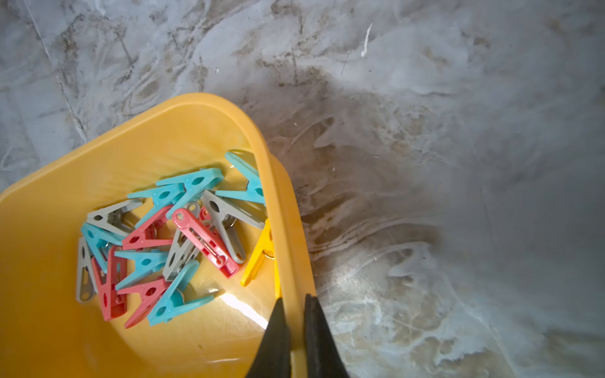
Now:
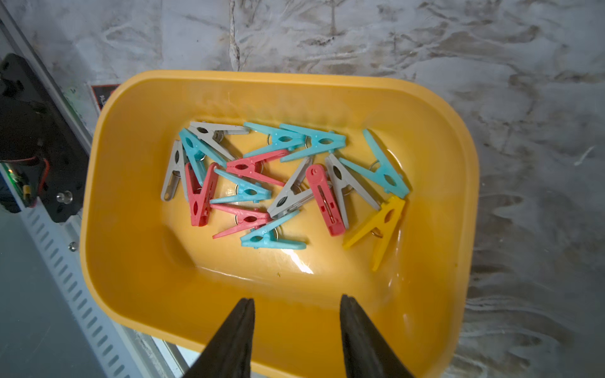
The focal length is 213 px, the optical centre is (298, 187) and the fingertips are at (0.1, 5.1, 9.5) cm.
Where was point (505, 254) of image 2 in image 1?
[342, 180]
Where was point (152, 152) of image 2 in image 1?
[63, 256]
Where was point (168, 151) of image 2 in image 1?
[76, 250]
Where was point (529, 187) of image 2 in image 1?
[333, 103]
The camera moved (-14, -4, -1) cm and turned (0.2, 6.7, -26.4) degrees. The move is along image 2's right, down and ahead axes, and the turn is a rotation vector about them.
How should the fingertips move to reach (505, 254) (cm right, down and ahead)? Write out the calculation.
In image 1: (342, 180)
Lens distortion: small
Corrected for the turn = (342, 180) rotated by (-0.2, -6.7, 26.4) degrees = (316, 195)
Parallax in x = 316 - 505 = -189 px
Pixels from centre = 316 - 298 = 18 px
Depth = (focal length * move right - pixels from centre * move ahead) / parallax = (213 * (-14) - 18 * (-1)) / (-189) = (-2982 - (-18)) / (-189) = -2964 / (-189) = 15.7 cm
Right of the camera ~ 15.4 cm
Down from the camera ~ 4.6 cm
Offset = (right, down, depth) - fingertips = (15.4, 4.6, 15.7) - (0.1, 5.1, 9.5) = (15.3, -0.5, 6.2) cm
Between the fingers? no
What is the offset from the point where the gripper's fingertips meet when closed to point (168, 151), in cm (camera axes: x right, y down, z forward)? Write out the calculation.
In image 1: (76, 250)
Lens distortion: small
Corrected for the turn = (76, 250) rotated by (-0.2, -6.7, 26.4) degrees = (11, 133)
Parallax in x = 11 - 168 = -157 px
Pixels from centre = 11 - 298 = -287 px
Depth = (focal length * move right - pixels from centre * move ahead) / parallax = (213 * (-14) - (-287) * (-1)) / (-157) = (-2982 - 287) / (-157) = -3269 / (-157) = 20.8 cm
Right of the camera ~ -12.7 cm
Down from the camera ~ -3.3 cm
Offset = (right, down, depth) - fingertips = (-12.7, -3.3, 20.8) - (0.1, 5.1, 9.5) = (-12.8, -8.4, 11.3) cm
Between the fingers? no
